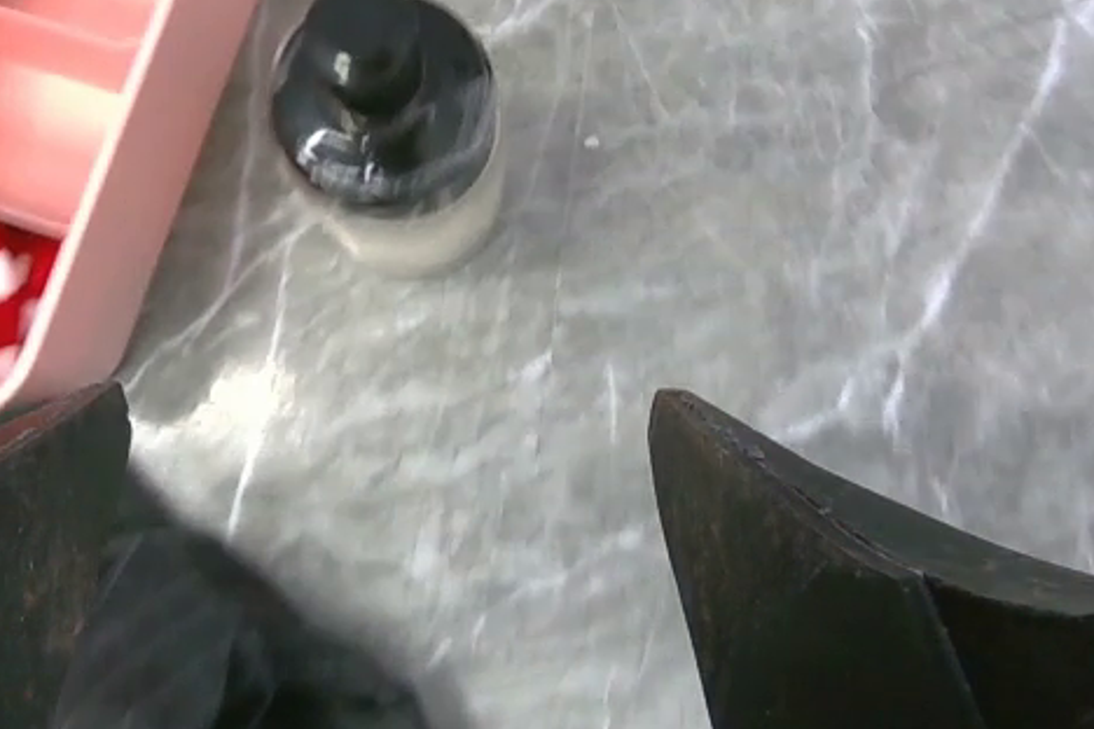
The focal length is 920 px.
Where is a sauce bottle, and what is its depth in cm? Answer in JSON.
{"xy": [384, 82], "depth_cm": 20.4}
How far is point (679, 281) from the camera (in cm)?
32.5
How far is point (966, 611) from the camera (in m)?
0.062
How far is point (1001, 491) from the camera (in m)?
0.307
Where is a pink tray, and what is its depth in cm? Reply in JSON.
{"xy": [19, 36], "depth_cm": 30.3}
